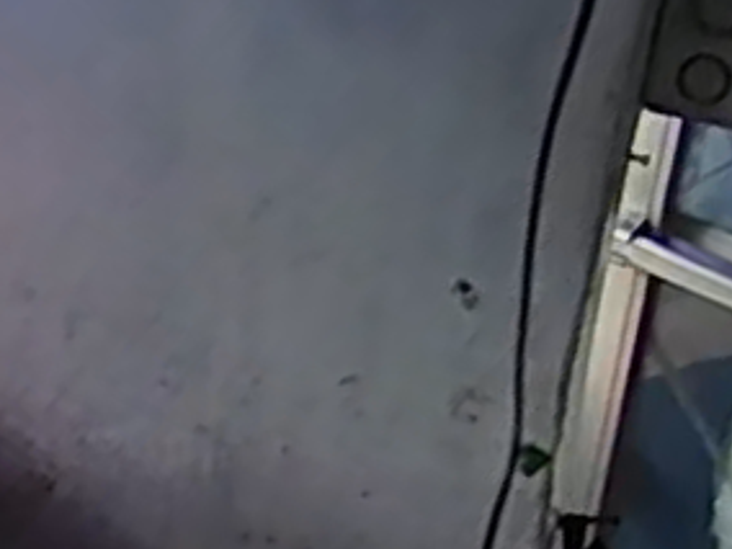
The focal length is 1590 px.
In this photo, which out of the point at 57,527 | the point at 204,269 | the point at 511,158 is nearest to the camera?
the point at 511,158

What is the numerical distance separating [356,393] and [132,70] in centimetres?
17.8

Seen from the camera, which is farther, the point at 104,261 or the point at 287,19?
the point at 104,261

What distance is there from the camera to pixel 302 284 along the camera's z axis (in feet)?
2.34

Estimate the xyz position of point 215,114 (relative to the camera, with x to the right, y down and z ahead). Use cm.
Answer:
(-6.5, -6.9, 68.2)

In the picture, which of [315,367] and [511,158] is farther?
[315,367]

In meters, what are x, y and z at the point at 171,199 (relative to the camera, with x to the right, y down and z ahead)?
(-0.087, -0.033, 0.707)

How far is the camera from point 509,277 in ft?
2.23

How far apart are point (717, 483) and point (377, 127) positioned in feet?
4.35

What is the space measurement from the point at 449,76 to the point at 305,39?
0.07 m

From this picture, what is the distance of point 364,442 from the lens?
741 millimetres

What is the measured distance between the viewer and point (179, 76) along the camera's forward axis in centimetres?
68.3

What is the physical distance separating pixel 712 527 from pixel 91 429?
1260 millimetres

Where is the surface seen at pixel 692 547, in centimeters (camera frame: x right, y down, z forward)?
(38.9, 32.7, 192.0)

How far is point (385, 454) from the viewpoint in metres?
0.74

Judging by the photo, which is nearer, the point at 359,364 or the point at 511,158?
the point at 511,158

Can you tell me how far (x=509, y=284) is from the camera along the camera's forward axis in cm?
68.2

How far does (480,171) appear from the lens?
65.6cm

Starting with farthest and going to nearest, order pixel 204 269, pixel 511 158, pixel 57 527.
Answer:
pixel 57 527
pixel 204 269
pixel 511 158

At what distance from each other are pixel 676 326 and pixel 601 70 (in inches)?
51.67

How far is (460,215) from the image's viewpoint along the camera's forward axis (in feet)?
2.19

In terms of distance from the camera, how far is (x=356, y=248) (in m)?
0.69

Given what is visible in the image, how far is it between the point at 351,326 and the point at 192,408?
0.10m
